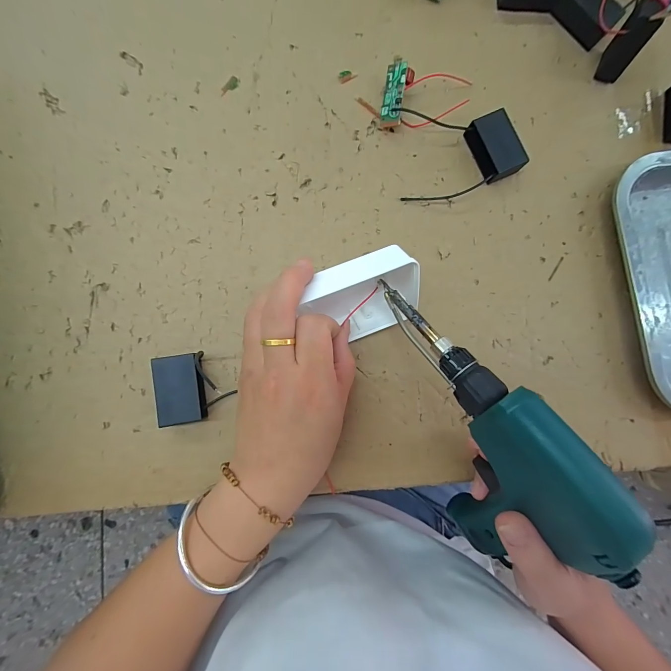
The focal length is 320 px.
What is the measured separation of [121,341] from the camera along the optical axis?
0.233m

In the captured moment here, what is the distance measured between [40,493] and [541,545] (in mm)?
319

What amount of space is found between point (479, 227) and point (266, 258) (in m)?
0.175

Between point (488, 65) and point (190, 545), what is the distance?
0.424 m

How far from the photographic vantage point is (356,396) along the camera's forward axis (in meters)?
0.244

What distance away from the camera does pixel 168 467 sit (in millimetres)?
231

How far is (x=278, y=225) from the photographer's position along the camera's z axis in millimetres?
249

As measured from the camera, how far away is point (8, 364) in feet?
0.745

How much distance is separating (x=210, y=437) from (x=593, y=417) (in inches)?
11.80

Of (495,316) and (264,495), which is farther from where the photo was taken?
(495,316)

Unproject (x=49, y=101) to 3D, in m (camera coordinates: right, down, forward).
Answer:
(-0.221, -0.181, 0.244)

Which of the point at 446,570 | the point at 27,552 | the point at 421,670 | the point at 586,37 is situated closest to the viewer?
the point at 421,670

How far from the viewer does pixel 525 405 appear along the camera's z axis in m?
0.158

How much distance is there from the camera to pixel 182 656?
191 mm

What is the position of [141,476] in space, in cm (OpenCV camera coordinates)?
(-14.0, 10.2, 22.8)

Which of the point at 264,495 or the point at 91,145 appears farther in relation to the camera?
the point at 91,145

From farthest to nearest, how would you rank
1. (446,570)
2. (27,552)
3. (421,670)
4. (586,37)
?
(27,552) > (586,37) > (446,570) > (421,670)

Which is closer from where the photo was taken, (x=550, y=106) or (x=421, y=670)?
(x=421, y=670)

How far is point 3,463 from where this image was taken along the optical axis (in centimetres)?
22.2

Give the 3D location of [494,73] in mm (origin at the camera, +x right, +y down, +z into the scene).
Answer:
(136, -224, 271)

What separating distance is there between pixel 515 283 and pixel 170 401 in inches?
10.92

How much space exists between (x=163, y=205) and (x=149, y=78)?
0.105 metres

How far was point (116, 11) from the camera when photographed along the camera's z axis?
0.250 meters
